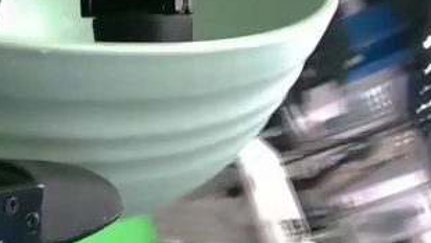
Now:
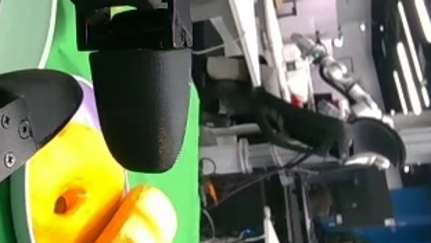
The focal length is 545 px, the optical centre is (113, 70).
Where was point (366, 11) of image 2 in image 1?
out of view
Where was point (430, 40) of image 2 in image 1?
out of view
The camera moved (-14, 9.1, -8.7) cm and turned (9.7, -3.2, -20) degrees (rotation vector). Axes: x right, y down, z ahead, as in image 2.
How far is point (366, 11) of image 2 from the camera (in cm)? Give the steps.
Same point in image 1: out of view, so can't triangulate
Depth ≈ 594.7 cm
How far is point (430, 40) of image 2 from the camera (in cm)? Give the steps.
Same point in image 1: out of view, so can't triangulate
Depth ≈ 561.5 cm
